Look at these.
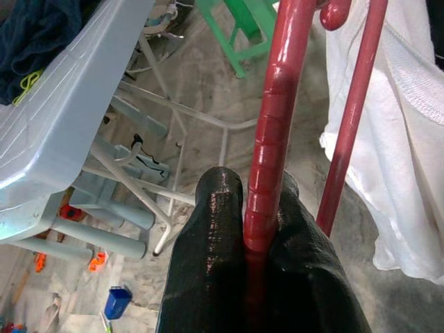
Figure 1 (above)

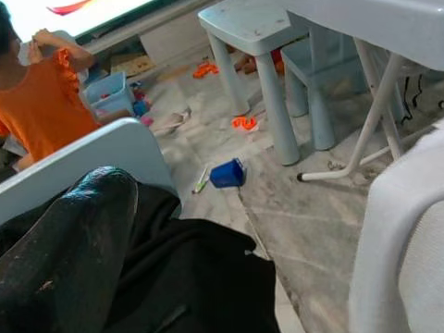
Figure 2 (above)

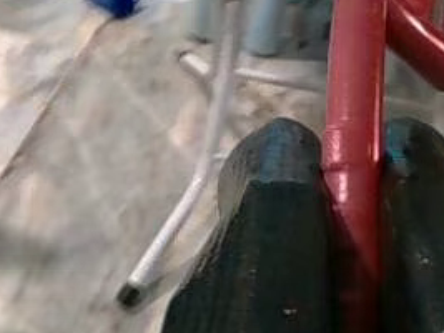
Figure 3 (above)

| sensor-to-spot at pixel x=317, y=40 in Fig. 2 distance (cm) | 104 |
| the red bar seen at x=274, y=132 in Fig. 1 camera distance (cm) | 6 |
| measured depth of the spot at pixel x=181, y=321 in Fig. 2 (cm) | 31 |
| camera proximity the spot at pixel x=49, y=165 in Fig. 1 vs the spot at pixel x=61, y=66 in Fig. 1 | spot at pixel x=49, y=165 in Fig. 1 |
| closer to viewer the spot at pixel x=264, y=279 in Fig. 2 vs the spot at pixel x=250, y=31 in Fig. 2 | spot at pixel x=264, y=279 in Fig. 2 |
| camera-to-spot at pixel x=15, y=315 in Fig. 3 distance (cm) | 96 |
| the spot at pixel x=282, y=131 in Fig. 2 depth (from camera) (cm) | 118 |
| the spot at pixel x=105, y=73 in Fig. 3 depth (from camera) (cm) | 133 |
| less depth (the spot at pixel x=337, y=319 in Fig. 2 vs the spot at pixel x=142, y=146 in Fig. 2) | spot at pixel x=142, y=146 in Fig. 2 |
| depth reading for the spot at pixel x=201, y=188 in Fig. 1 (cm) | 8 |
